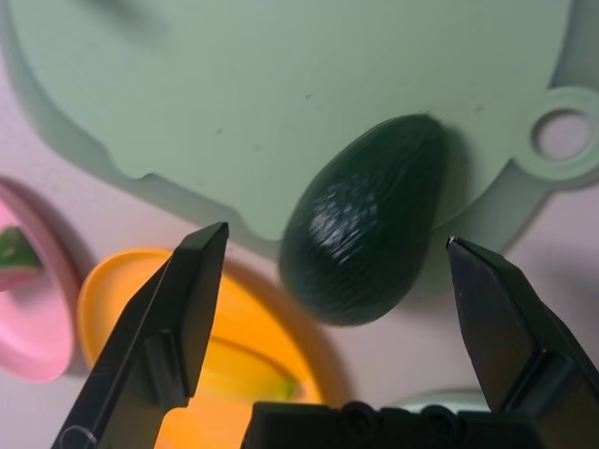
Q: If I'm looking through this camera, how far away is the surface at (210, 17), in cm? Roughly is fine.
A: The depth is 19 cm.
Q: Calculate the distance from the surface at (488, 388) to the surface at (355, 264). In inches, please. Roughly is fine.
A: 2 in
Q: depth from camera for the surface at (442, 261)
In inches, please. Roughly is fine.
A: That's 7 in.
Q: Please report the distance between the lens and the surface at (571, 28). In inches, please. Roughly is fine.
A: The depth is 5 in.
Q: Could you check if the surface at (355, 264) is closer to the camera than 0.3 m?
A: yep
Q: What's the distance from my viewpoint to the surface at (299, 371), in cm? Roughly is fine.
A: It's about 24 cm away.
